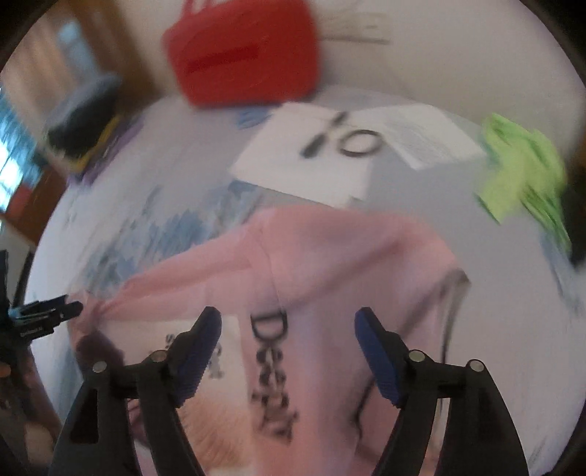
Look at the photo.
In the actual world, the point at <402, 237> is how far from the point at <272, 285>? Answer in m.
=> 0.141 m
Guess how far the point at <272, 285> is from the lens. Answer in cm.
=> 21.1 cm
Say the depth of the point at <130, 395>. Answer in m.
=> 0.055 m
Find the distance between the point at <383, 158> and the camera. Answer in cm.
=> 26.2 cm
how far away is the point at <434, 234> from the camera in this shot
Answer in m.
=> 0.205 m
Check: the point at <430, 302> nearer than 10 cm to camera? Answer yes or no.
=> no
